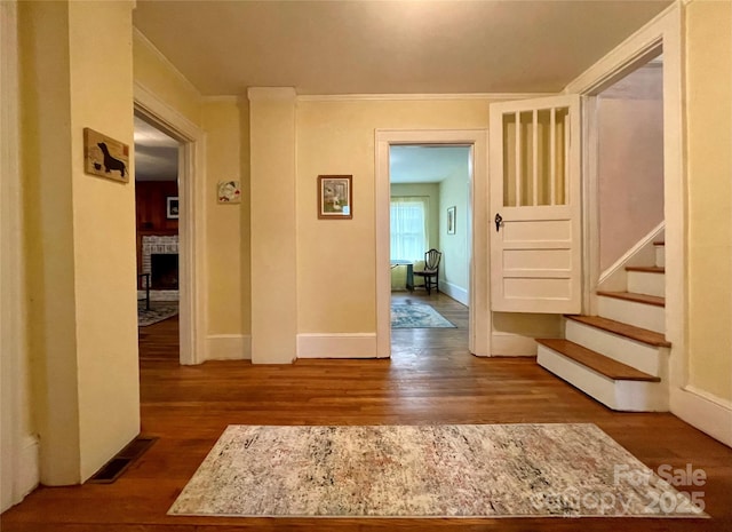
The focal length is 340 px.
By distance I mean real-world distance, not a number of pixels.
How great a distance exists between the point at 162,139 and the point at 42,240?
3512mm

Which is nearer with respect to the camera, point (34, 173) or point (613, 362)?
point (34, 173)

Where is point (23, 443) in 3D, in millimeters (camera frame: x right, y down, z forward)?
(-1311, 678, 1299)

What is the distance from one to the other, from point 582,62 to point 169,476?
140 inches

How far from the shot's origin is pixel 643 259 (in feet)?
9.08

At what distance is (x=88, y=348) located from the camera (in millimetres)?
1396

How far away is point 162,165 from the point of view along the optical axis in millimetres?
5609

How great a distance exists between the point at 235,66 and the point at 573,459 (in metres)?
3.15

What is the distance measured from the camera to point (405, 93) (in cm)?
294

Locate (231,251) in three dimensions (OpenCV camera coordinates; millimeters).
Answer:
(-1206, -133, 3045)

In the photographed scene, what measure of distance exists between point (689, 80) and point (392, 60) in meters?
1.73

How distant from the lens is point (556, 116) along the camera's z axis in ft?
9.64

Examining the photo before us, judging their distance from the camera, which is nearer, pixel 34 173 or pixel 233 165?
pixel 34 173

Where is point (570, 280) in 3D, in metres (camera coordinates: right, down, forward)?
(1.65, 0.12, 2.74)

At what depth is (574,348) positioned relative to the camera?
100 inches

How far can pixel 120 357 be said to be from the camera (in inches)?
62.2

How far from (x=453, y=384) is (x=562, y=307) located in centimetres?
116

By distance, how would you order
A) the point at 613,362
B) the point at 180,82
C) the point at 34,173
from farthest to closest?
1. the point at 180,82
2. the point at 613,362
3. the point at 34,173

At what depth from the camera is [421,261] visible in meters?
8.10

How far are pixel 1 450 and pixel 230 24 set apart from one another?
7.55 ft

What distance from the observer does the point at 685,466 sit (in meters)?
1.46

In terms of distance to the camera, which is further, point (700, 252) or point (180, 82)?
point (180, 82)

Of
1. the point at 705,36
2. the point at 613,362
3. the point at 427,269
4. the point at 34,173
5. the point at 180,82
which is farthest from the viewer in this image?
the point at 427,269
